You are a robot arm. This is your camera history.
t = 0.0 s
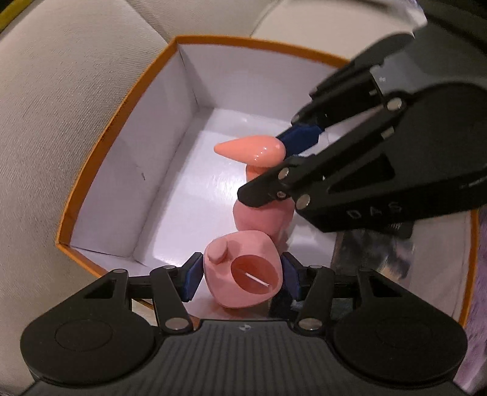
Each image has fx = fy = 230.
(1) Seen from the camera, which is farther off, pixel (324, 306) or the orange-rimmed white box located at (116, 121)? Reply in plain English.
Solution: The orange-rimmed white box located at (116, 121) is further.
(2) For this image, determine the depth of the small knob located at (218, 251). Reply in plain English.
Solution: Looks like 124mm.
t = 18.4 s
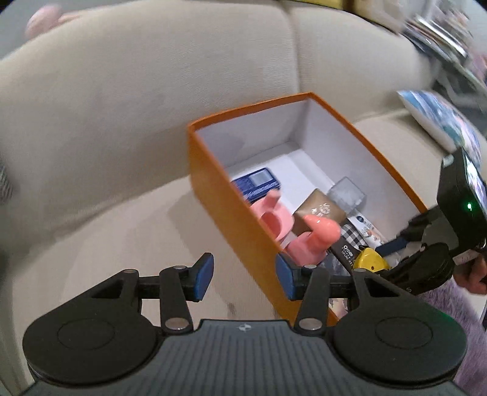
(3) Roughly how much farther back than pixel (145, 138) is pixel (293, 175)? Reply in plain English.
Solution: 95mm more distance.
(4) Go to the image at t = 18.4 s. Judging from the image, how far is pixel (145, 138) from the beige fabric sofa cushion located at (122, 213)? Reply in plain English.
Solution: I get 121mm.
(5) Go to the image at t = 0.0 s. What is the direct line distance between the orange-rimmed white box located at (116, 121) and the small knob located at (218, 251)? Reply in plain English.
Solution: ~137mm
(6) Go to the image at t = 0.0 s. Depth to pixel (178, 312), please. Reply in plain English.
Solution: That's 65mm.
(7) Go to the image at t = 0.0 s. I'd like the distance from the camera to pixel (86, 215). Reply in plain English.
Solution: It's 151mm away.
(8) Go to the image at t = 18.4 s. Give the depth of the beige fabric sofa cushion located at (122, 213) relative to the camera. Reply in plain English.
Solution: It's about 304mm away.
